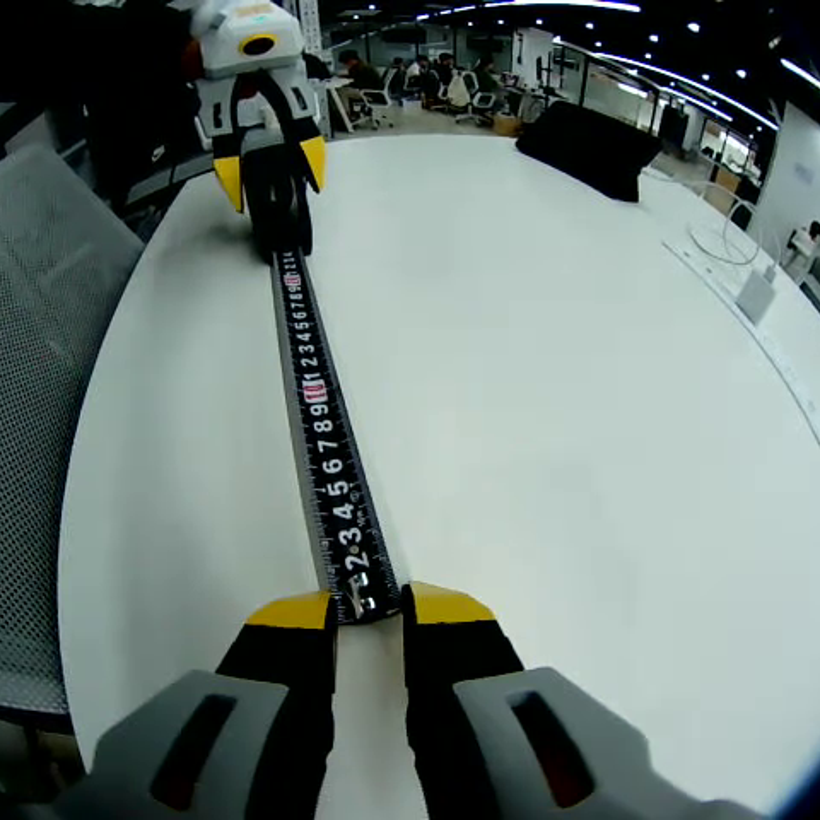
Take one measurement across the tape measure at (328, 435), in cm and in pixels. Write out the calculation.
True size ≈ 2.6 cm
Edge pixels: (294, 445), (351, 429)
Size in pixels = √((351 - 294)² + (445 - 429)²) = 59 px
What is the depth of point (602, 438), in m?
0.15
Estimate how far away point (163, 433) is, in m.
0.18
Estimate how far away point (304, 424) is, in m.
0.16
